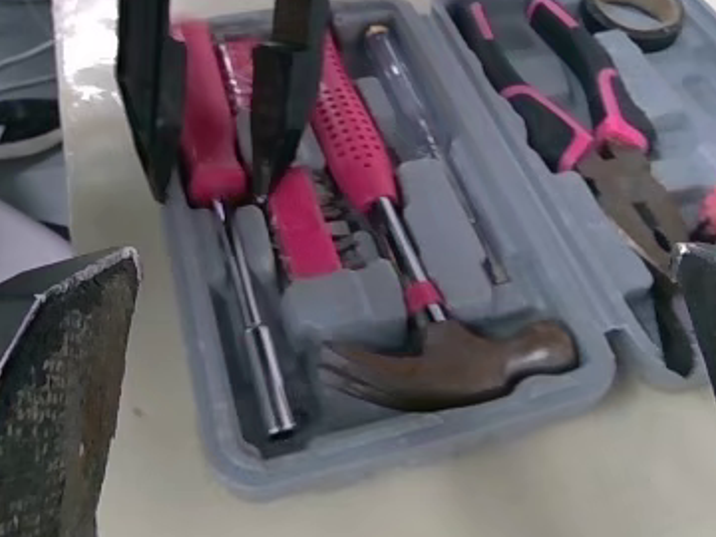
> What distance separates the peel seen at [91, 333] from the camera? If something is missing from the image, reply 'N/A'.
N/A
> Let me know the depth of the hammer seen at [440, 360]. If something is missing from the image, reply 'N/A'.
22.8 cm
